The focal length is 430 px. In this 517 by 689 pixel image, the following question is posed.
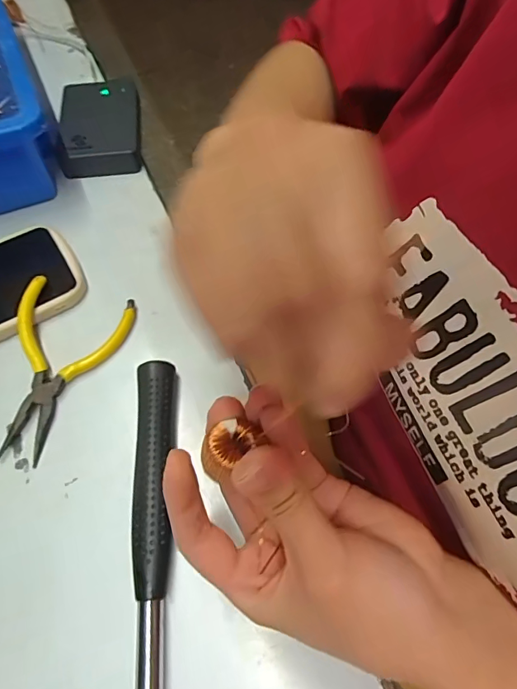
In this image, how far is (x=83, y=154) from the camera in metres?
0.357

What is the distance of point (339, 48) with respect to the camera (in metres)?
0.238

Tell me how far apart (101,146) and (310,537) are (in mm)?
345

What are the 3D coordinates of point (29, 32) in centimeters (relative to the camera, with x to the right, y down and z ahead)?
(-23.8, -32.6, 44.9)

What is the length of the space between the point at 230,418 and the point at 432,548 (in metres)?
0.100

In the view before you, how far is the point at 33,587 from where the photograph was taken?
0.234m

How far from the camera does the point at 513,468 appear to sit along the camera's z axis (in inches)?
6.36

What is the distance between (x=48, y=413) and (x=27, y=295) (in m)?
0.084

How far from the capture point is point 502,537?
0.164 metres

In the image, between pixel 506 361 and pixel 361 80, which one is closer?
pixel 506 361

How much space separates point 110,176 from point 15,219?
0.085m

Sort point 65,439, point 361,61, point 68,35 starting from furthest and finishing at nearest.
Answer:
point 68,35, point 65,439, point 361,61

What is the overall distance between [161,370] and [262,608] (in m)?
0.148

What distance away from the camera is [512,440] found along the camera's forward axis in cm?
16.4

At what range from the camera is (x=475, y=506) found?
0.172 m

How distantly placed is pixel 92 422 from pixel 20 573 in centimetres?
8.8

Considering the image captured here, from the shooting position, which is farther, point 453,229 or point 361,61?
point 361,61

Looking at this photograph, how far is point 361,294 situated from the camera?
9.5cm

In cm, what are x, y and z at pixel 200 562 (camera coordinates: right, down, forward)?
(-2.4, 9.1, 18.0)

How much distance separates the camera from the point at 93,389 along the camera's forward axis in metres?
0.282

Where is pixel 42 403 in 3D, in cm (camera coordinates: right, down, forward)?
(-13.6, 3.7, 27.2)

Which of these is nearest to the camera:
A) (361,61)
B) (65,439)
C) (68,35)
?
(361,61)

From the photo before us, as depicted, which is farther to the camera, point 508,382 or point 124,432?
point 124,432
